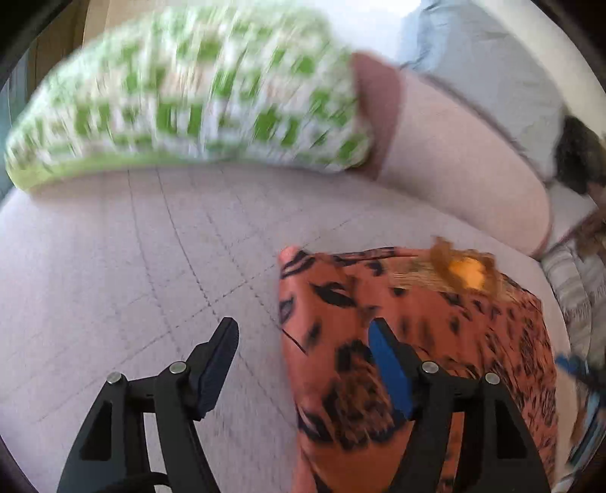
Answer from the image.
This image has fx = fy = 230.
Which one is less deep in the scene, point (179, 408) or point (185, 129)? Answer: point (179, 408)
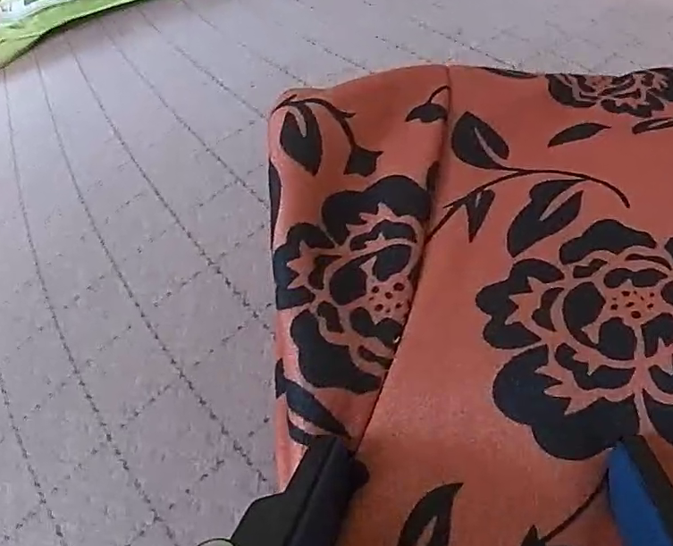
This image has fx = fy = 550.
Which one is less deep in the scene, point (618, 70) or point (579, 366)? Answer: point (579, 366)
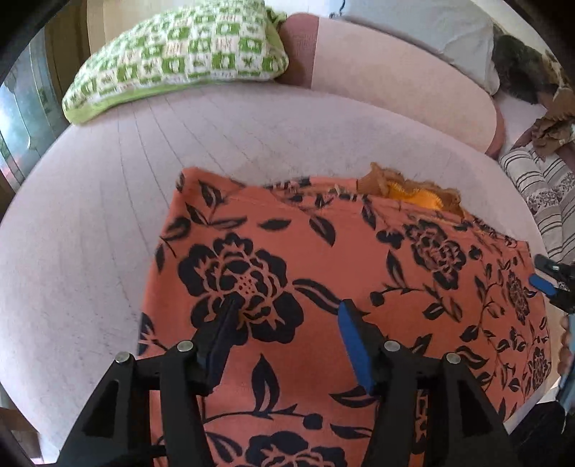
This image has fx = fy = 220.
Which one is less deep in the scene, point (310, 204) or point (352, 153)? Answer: point (310, 204)
